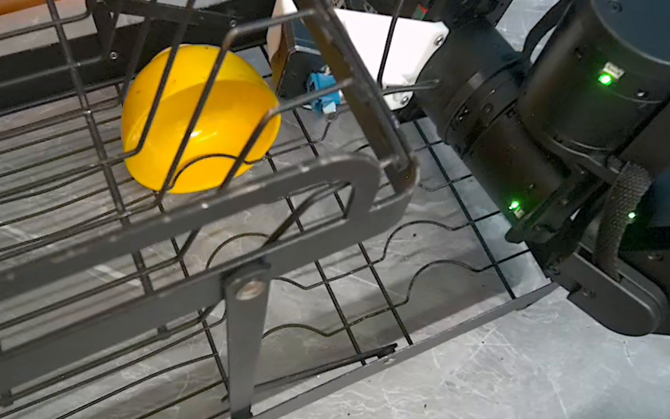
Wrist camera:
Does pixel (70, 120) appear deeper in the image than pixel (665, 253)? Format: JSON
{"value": true}
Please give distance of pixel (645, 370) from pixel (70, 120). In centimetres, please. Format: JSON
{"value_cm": 48.8}
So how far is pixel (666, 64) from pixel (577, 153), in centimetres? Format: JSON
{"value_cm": 5.1}
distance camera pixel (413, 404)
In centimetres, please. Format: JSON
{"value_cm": 35.6}
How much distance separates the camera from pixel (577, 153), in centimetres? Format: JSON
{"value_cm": 24.3}
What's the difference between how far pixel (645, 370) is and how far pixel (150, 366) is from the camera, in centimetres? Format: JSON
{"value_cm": 6.0}
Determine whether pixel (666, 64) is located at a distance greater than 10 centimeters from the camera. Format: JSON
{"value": true}
